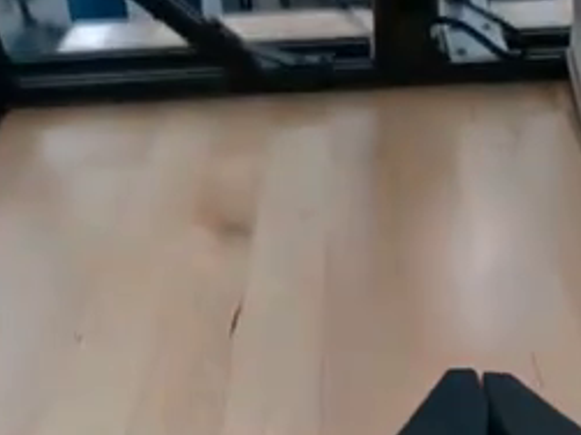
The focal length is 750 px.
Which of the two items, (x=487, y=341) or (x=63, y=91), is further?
(x=63, y=91)

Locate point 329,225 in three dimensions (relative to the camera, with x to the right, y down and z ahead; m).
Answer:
(0.029, 0.006, 0.522)

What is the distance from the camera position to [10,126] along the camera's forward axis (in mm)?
710

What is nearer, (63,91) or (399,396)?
(399,396)

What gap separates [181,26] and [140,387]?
36.5 cm

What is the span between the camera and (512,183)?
0.54m

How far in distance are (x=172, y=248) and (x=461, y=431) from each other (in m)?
0.45

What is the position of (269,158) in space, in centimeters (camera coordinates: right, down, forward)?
(-1.3, -4.5, 60.7)

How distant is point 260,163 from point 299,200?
66mm

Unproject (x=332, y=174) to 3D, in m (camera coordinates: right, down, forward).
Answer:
(0.034, -0.032, 0.576)

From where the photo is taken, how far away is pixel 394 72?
26.30 inches

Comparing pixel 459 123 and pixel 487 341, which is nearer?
pixel 487 341

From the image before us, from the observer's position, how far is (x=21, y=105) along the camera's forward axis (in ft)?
2.41

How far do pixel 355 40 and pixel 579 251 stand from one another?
1.138 feet

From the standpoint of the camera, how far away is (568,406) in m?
0.36

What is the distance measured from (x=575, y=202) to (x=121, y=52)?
45.7cm

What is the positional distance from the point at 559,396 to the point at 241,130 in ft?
1.22

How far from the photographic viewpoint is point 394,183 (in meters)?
0.56

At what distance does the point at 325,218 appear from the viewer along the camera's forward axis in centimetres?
53.0

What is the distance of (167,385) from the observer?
0.42 m

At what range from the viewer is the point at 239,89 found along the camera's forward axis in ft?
2.31
